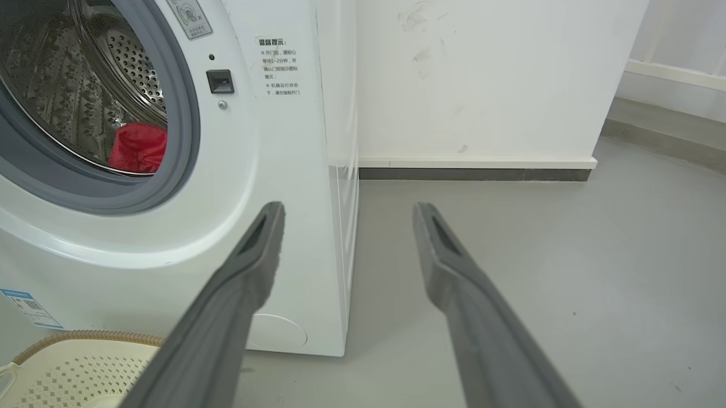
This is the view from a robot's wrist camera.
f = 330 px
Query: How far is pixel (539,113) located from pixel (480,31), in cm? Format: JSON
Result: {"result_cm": 27.6}
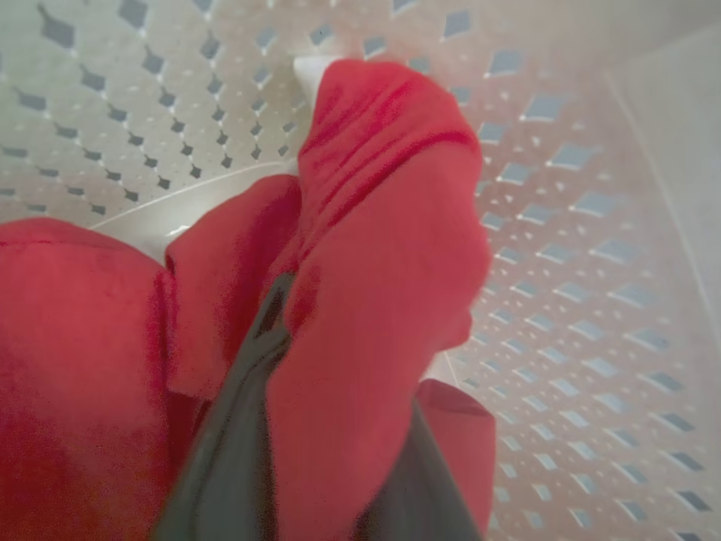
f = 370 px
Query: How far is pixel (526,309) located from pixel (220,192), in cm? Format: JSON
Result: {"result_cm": 13.3}
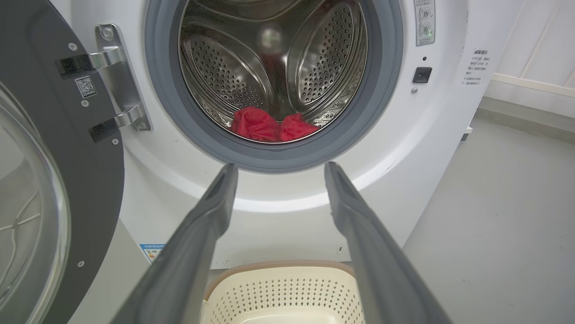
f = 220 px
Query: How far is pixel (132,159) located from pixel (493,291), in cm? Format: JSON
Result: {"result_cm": 83.6}
